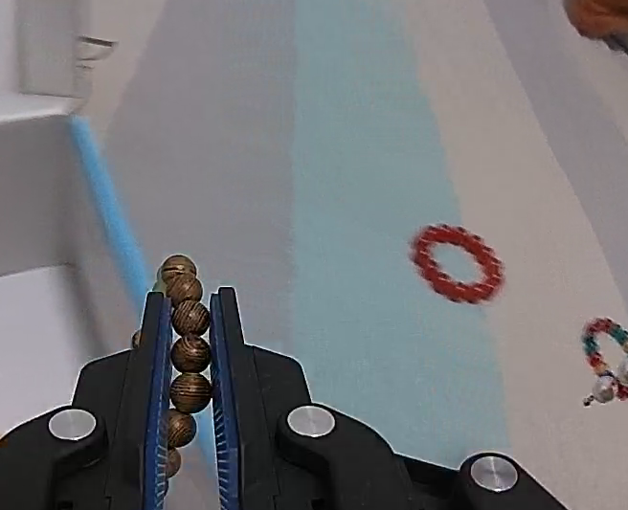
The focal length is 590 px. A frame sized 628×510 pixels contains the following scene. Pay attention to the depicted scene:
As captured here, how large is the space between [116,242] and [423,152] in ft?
1.176

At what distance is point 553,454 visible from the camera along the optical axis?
0.351 metres

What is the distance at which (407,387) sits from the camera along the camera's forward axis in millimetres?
356

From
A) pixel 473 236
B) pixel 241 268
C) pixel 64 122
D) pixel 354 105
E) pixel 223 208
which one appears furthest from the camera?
pixel 354 105

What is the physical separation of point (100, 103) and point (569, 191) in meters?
0.451

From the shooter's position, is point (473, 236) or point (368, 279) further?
point (473, 236)

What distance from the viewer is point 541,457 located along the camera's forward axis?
1.138 ft

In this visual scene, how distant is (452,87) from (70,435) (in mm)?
616

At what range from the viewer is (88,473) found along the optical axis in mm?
72

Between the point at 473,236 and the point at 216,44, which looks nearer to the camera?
the point at 473,236

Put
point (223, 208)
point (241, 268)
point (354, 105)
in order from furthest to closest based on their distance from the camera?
point (354, 105)
point (223, 208)
point (241, 268)

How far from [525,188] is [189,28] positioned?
373mm

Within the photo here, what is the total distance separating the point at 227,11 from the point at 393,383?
0.448 meters

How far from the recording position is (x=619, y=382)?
1.323ft

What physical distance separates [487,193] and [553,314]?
131 mm

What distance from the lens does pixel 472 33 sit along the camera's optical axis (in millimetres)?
729

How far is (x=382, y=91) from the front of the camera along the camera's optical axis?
57.6 centimetres

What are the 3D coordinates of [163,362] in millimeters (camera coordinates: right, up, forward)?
(-25, -19, 97)

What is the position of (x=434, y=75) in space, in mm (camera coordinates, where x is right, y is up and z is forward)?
(140, 194, 628)

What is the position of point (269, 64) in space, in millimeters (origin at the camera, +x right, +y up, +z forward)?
(-40, 185, 554)

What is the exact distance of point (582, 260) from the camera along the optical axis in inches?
19.05

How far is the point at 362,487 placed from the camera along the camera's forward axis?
70 mm

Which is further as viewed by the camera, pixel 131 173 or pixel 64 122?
pixel 131 173
